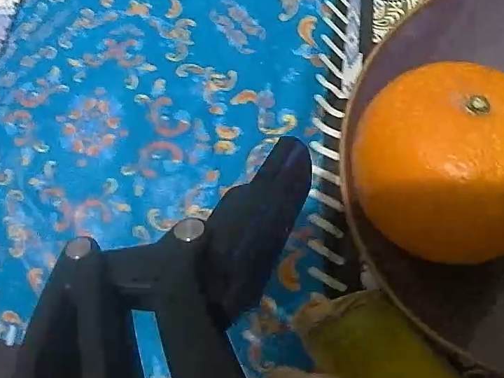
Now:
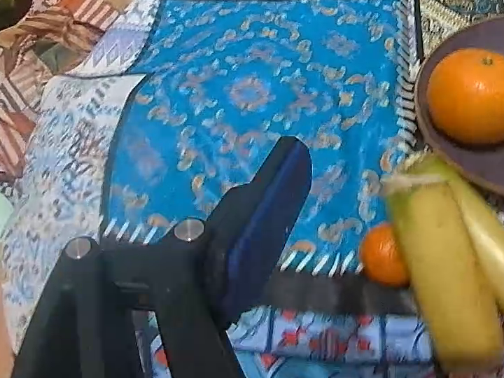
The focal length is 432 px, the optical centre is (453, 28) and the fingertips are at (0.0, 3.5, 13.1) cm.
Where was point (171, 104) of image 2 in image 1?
out of view
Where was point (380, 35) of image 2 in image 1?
[295, 9]
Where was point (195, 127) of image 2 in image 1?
[22, 190]
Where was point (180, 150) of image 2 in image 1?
[9, 227]
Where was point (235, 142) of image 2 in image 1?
[71, 216]
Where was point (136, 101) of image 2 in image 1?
out of view
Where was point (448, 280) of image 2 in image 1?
out of view
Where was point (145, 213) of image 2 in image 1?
out of view
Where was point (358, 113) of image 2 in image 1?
[242, 173]
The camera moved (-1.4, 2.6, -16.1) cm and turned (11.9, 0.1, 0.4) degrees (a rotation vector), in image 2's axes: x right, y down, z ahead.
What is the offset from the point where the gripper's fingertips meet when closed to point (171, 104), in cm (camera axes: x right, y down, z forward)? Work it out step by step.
Same point in image 1: out of view, so can't triangulate
Depth: about 25.2 cm
Right of the camera: about -19.8 cm
Down from the camera: about 5.3 cm
Offset = (right, down, depth) - fingertips = (-19.8, 5.3, 25.2) - (0.0, 3.5, 13.1) = (-19.8, 1.8, 12.1) cm
Between the fingers? no
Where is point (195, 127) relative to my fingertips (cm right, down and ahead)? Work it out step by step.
Same point in image 1: (22, 190)
Lens distortion: too large to triangulate
Depth: about 25.0 cm
Right of the camera: about -17.5 cm
Down from the camera: about 6.7 cm
Offset = (right, down, depth) - fingertips = (-17.5, 6.7, 25.0) - (0.0, 3.5, 13.1) = (-17.5, 3.2, 11.9) cm
Between the fingers? no
